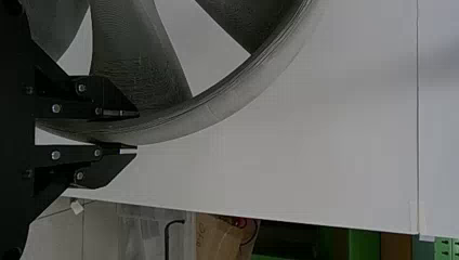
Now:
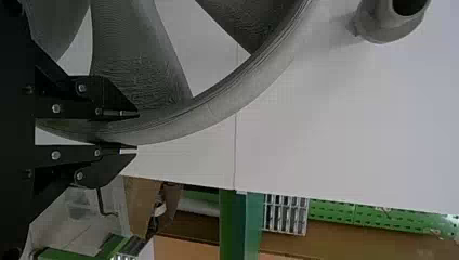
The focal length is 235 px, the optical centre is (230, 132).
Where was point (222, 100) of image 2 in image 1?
moved
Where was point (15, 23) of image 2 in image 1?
on the gripper
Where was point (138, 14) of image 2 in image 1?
moved
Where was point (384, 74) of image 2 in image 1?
out of view
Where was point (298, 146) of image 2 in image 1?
out of view
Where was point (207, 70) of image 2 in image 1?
[378, 89]
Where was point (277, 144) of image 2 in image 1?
out of view
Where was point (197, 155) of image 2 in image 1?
[364, 189]
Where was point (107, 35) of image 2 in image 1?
moved
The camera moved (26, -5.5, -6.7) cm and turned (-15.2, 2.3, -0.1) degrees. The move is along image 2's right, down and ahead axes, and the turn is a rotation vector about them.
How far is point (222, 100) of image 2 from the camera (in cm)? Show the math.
Match in image 1: it moved, so can't triangulate
Estimated depth ≈ 11.9 cm
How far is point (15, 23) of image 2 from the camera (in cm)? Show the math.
Match in image 1: it moves with the camera, so can't triangulate
Estimated depth ≈ 8.3 cm
